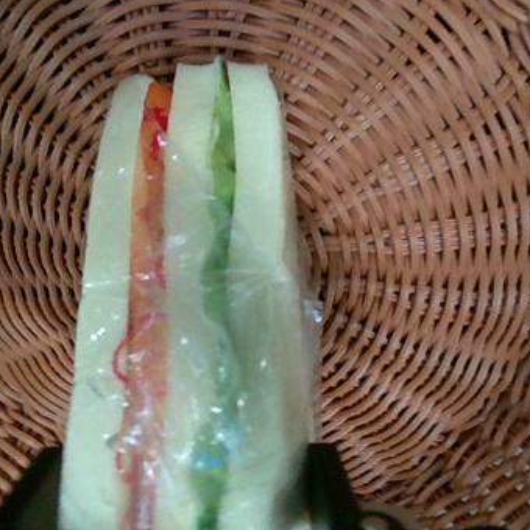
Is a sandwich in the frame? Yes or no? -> Yes.
